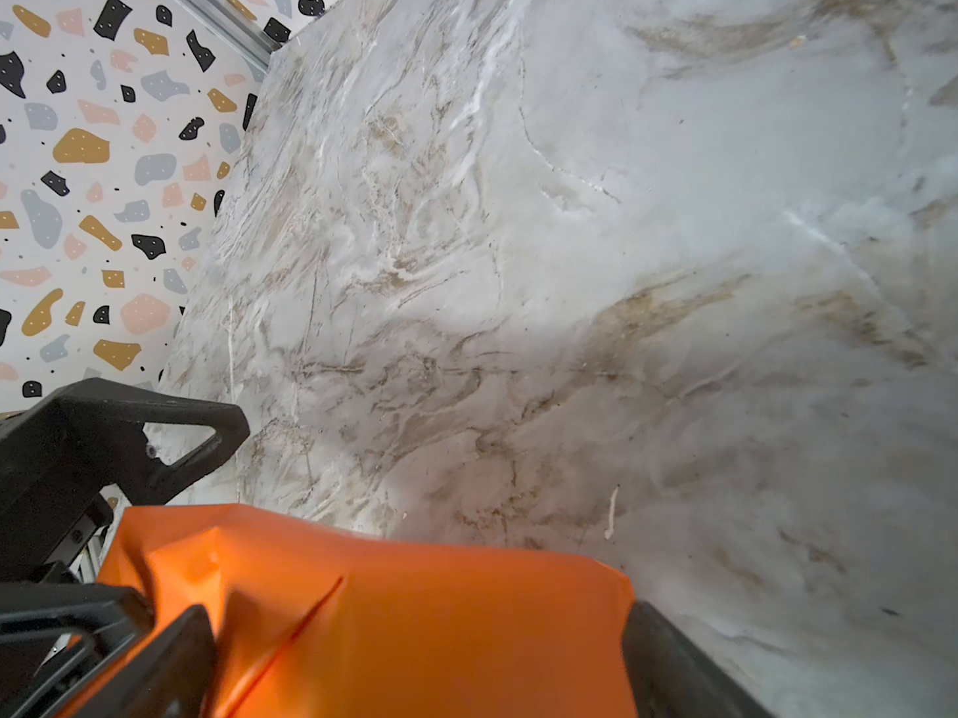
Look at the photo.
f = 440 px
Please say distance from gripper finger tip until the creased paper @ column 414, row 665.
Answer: 1.1 cm
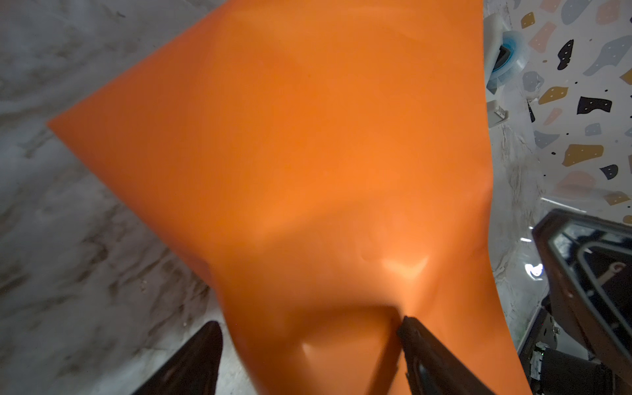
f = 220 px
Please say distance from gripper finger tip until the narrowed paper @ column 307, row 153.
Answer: 7.0 cm
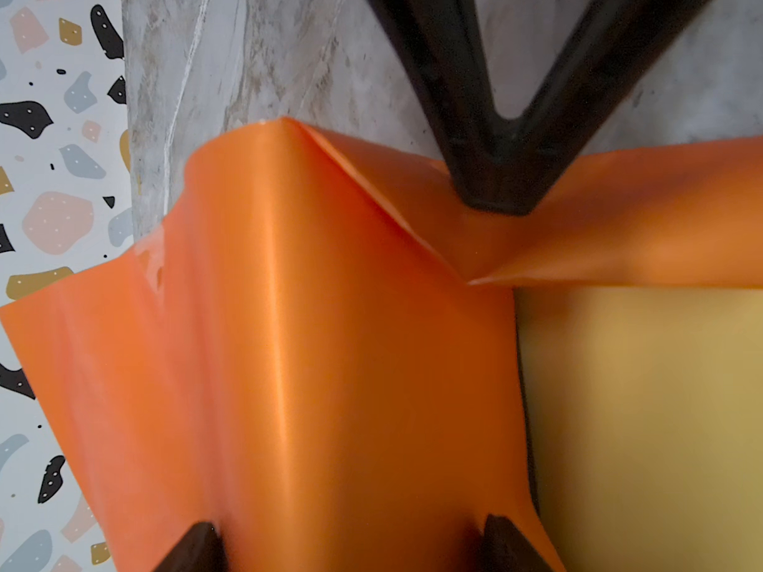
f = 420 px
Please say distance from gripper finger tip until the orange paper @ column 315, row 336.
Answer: 5.5 cm
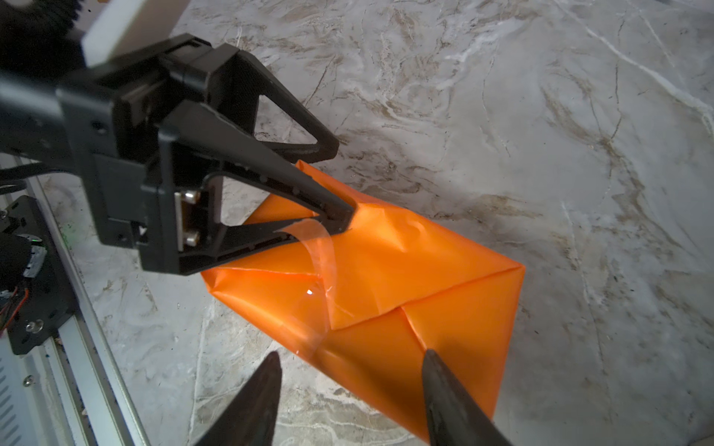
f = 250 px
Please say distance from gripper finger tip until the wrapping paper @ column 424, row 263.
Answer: 5.0 cm
